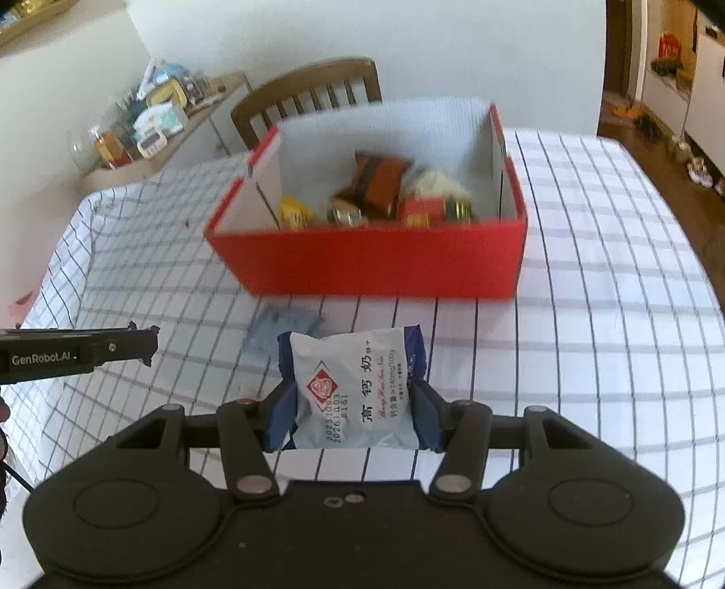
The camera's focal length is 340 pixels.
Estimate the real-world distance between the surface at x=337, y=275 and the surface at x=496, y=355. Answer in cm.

15.7 cm

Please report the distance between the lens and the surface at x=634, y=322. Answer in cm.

24.5 cm

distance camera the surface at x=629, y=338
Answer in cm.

23.9 cm

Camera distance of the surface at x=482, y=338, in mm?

283 mm

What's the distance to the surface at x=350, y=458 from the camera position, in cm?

25.4 cm

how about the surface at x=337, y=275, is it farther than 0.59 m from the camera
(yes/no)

No

